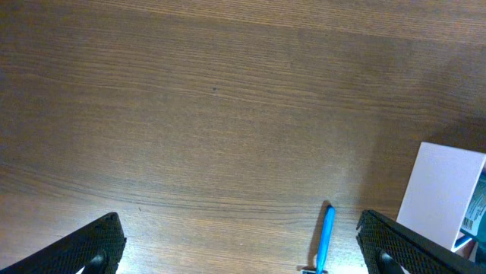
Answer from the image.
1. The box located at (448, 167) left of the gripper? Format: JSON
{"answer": false}
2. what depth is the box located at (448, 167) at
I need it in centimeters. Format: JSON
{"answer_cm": 27.8}
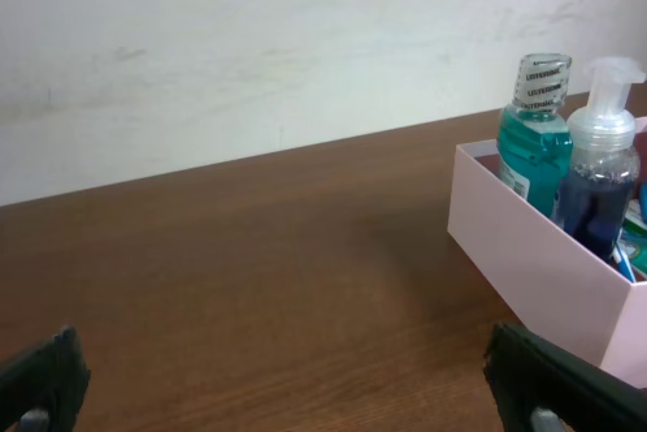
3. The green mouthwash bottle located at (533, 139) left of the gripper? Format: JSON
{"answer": false}
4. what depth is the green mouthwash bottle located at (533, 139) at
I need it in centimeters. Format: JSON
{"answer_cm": 29.1}
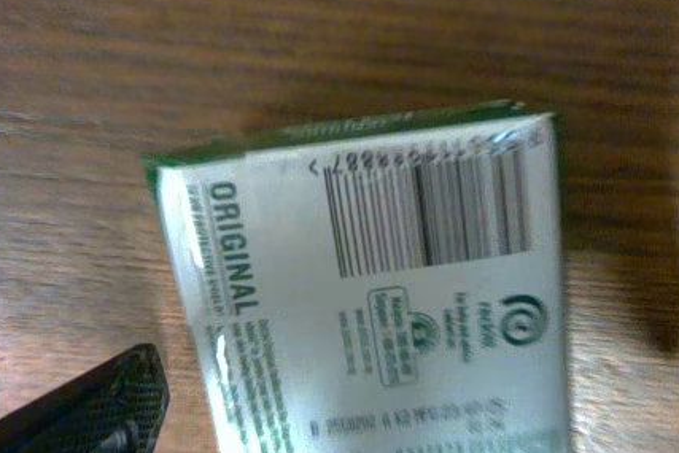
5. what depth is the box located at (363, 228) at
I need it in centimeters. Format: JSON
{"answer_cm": 6.7}
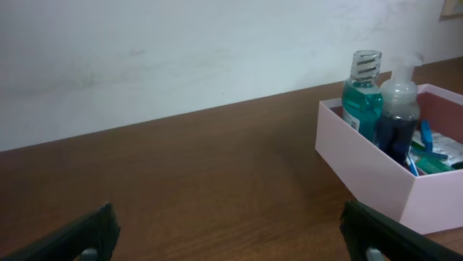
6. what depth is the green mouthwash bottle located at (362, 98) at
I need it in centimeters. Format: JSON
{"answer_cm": 29.2}
